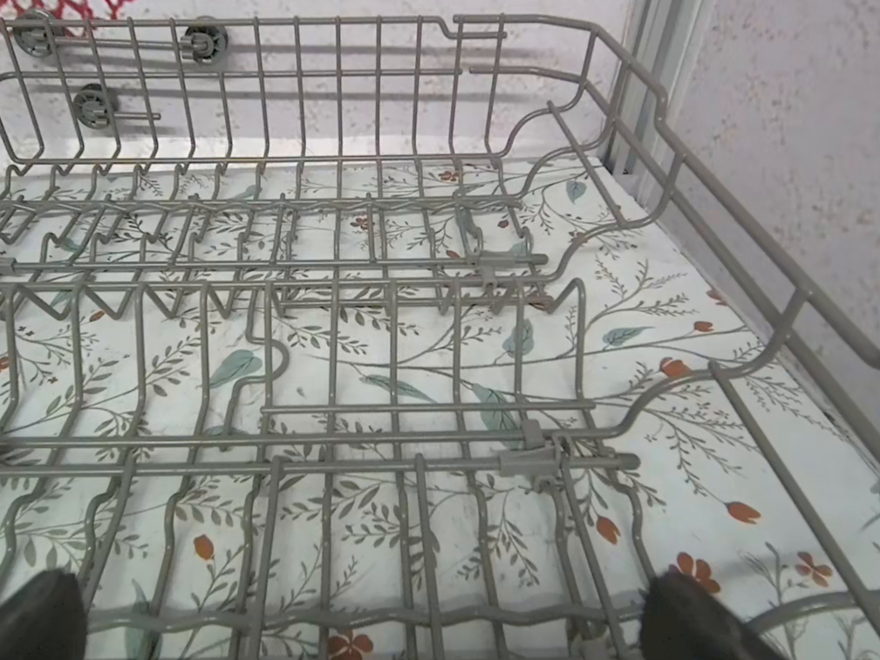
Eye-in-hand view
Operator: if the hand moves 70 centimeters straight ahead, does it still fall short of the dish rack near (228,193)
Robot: Nope
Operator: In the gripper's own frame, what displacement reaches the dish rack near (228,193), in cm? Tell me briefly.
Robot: Move 9.2 centimeters left, 5.3 centimeters down and 33.3 centimeters forward.
